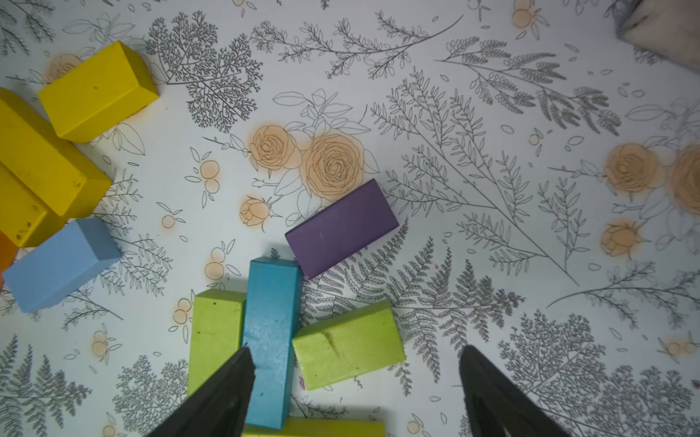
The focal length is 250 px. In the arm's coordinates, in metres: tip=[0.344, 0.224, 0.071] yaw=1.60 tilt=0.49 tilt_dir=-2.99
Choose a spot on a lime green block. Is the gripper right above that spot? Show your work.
Lime green block: at (347, 344)
Where the gripper would land: (360, 317)
Error right in the picture ≈ -0.006 m
Error up in the picture ≈ -0.015 m
Picture right, in the arm's axes = (cos(yaw), sin(yaw)) = (cos(1.60), sin(1.60)) = (-0.029, 1.000)
Picture up, in the arm's axes = (-sin(yaw), cos(yaw)) = (-1.000, -0.029)
Move = error right · picture right + error up · picture up = -0.006 · (-0.029, 1.000) + (-0.015) · (-1.000, -0.029) = (0.015, -0.006) m
Target = tip + move = (0.344, 0.224) + (0.015, -0.006) = (0.359, 0.218) m
Length of the move = √(0.015² + (-0.006)²) = 0.016 m
Lined up (within 0.02 m)? 0.016 < 0.02, so yes
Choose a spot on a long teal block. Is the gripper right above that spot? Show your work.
Long teal block: at (271, 340)
Where the gripper would land: (360, 317)
Error right in the picture ≈ -0.052 m
Error up in the picture ≈ -0.015 m
Picture right, in the arm's axes = (cos(yaw), sin(yaw)) = (cos(1.60), sin(1.60)) = (-0.029, 1.000)
Picture up, in the arm's axes = (-sin(yaw), cos(yaw)) = (-1.000, -0.029)
Move = error right · picture right + error up · picture up = -0.052 · (-0.029, 1.000) + (-0.015) · (-1.000, -0.029) = (0.017, -0.052) m
Target = tip + move = (0.344, 0.224) + (0.017, -0.052) = (0.361, 0.172) m
Length of the move = √(0.017² + (-0.052)²) = 0.055 m
Lined up (within 0.02 m)? 0.055 ≥ 0.02, so no
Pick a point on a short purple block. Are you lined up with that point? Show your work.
Short purple block: at (341, 227)
Where the gripper would land: (360, 317)
Error right in the picture ≈ -0.011 m
Error up in the picture ≈ 0.047 m
Picture right, in the arm's axes = (cos(yaw), sin(yaw)) = (cos(1.60), sin(1.60)) = (-0.029, 1.000)
Picture up, in the arm's axes = (-sin(yaw), cos(yaw)) = (-1.000, -0.029)
Move = error right · picture right + error up · picture up = -0.011 · (-0.029, 1.000) + 0.047 · (-1.000, -0.029) = (-0.047, -0.012) m
Target = tip + move = (0.344, 0.224) + (-0.047, -0.012) = (0.297, 0.212) m
Length of the move = √((-0.047)² + (-0.012)²) = 0.049 m
Lined up (within 0.02 m)? 0.049 ≥ 0.02, so no
